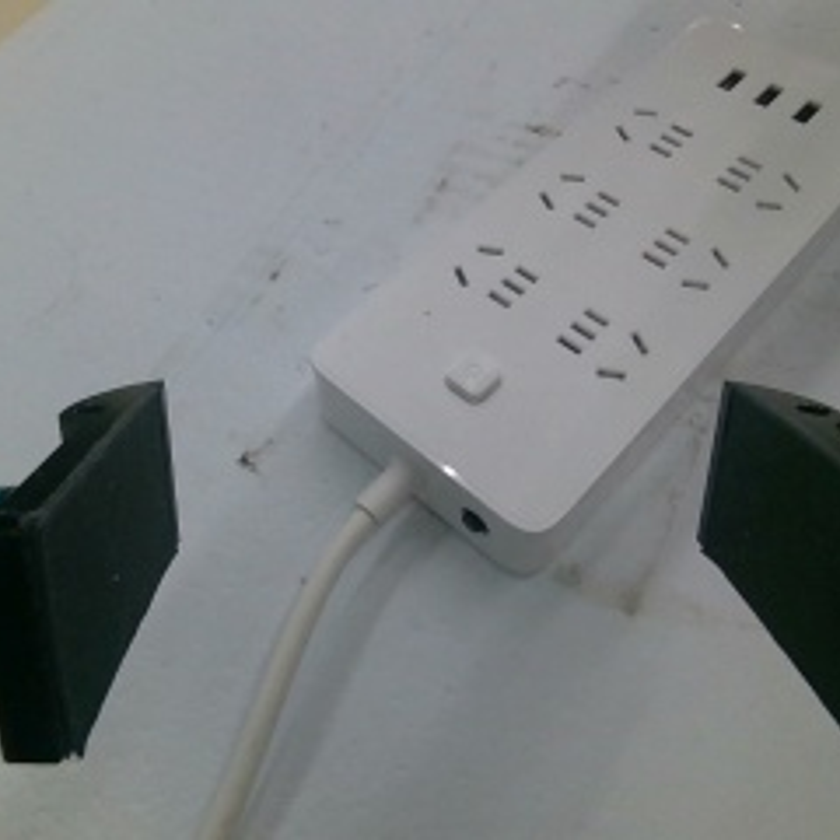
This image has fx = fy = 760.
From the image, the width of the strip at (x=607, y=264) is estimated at 8.8 centimeters.
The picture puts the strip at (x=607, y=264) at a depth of 22.9 centimeters.
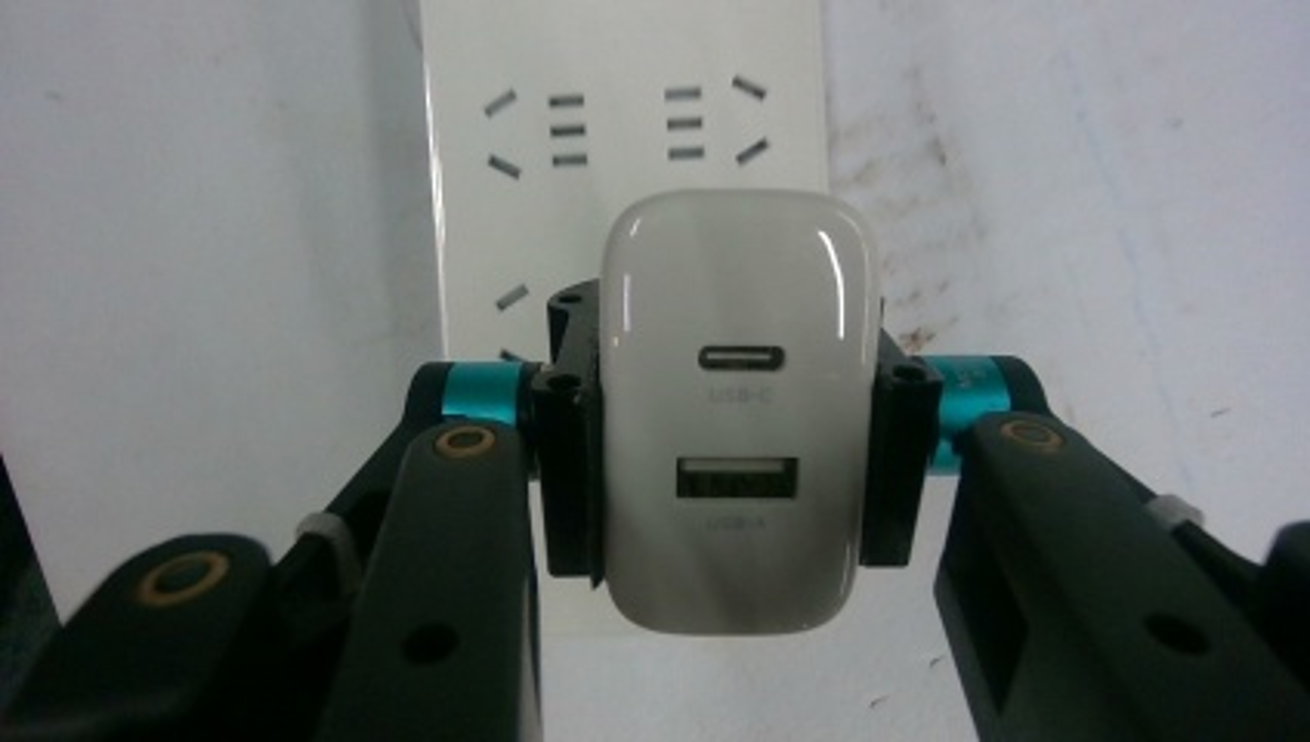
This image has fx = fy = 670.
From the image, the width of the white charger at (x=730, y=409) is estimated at 3.4 centimeters.
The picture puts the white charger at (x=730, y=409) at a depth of 8.6 centimeters.
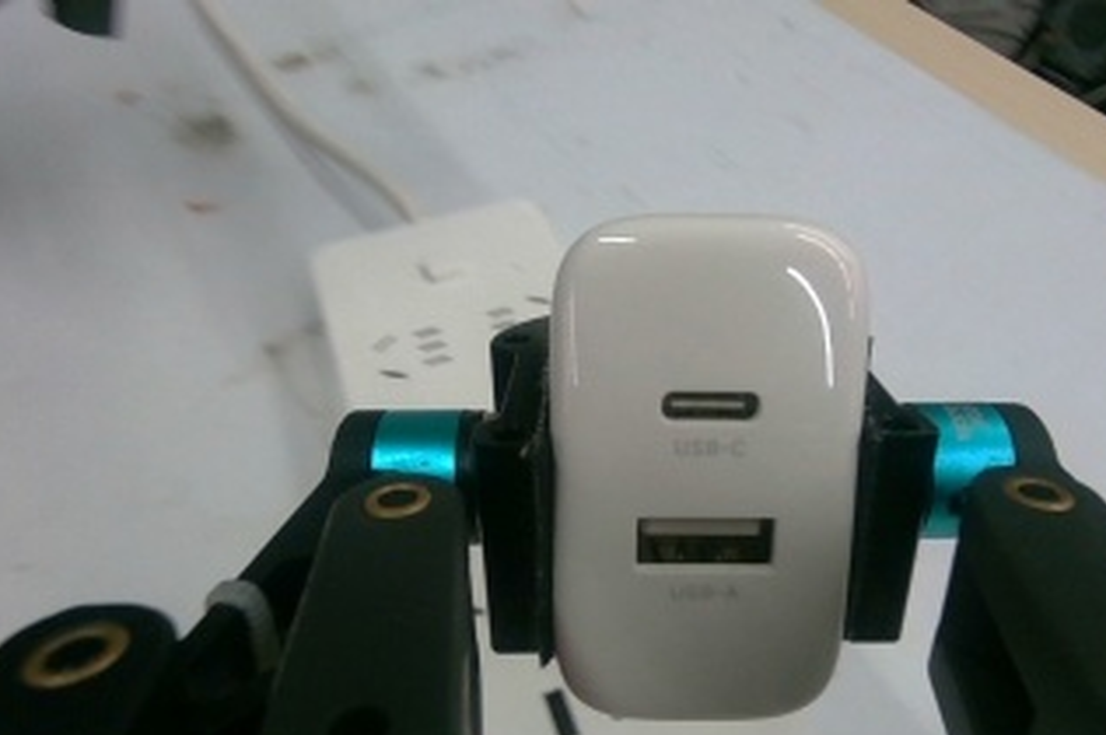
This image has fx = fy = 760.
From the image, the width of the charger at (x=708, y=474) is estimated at 3.4 centimeters.
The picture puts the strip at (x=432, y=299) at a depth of 26.1 centimeters.
